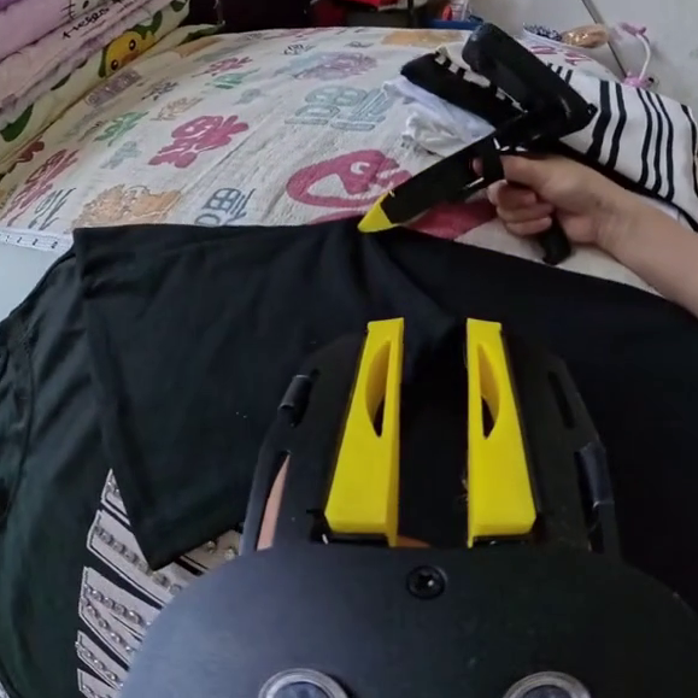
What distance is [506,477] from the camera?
0.066 m

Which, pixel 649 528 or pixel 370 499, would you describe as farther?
pixel 649 528

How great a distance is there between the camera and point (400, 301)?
222mm

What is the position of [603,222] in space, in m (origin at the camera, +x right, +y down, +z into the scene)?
(0.209, -0.105, 0.215)

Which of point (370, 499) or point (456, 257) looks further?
point (456, 257)

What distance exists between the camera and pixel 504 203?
0.786ft

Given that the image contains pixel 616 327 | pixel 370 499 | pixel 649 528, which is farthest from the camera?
pixel 616 327

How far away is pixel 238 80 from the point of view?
1.656 feet

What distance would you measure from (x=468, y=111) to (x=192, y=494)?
1.338ft

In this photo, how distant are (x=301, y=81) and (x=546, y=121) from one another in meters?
0.453

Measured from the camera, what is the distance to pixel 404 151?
1.101 feet

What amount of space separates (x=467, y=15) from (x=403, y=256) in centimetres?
170.1

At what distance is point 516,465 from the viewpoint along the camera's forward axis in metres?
0.067

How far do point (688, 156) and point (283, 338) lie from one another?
48.1 centimetres

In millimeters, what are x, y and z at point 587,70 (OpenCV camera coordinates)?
(471, -597, 436)

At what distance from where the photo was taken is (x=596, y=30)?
764 mm

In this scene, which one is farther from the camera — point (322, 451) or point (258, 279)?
point (258, 279)

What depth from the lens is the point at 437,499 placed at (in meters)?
0.164

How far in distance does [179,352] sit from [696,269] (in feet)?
1.350

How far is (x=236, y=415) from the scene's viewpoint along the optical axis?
200 millimetres

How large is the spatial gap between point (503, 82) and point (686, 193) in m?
0.246

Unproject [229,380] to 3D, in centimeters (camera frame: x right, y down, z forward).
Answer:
(-7.5, 2.0, 21.1)

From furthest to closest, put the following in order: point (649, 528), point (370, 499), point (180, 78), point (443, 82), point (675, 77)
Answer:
point (675, 77)
point (180, 78)
point (443, 82)
point (649, 528)
point (370, 499)
